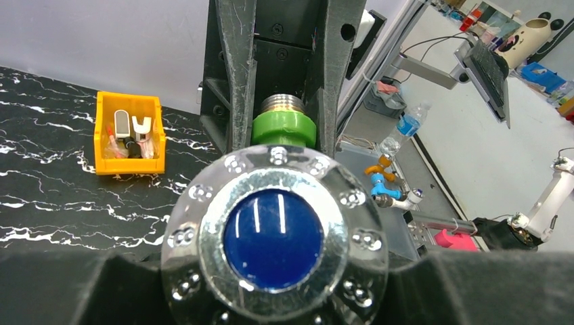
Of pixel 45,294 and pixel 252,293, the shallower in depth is pixel 45,294.
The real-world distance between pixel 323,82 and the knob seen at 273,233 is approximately three inches.
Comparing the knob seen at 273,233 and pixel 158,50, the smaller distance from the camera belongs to the knob seen at 273,233.
